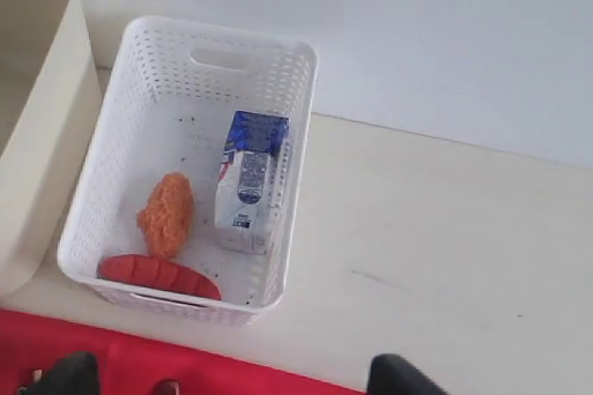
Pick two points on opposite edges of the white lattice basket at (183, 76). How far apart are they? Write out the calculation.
True size ≈ 14.5 cm
Edges: (88, 151), (298, 188)
Size in pixels = √((298 - 88)² + (188 - 151)²) = 213 px
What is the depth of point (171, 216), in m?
0.438
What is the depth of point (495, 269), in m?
0.456
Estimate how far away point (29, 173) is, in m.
0.371
